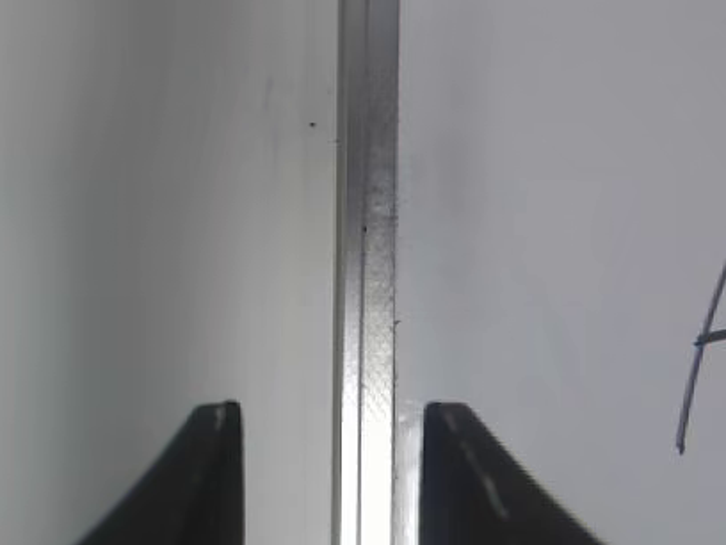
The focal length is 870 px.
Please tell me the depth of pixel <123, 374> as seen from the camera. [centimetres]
28.3
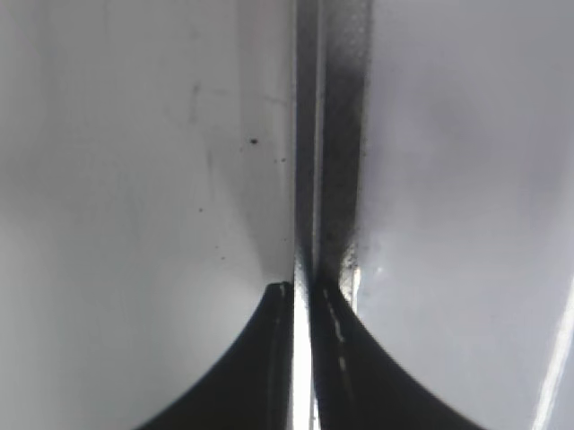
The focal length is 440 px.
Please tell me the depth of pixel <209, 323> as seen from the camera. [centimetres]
13.2
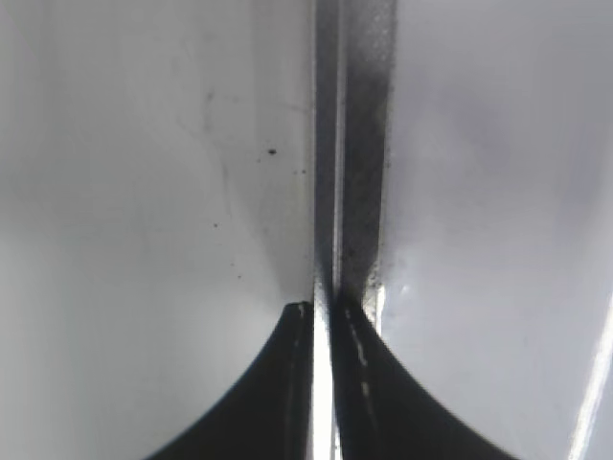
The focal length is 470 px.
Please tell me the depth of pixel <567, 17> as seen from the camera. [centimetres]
9.8
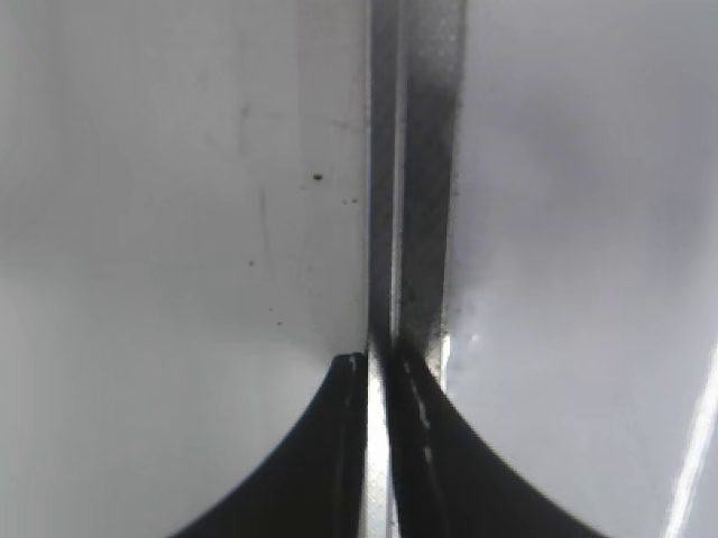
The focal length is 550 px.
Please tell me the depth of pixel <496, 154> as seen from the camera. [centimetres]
10.6
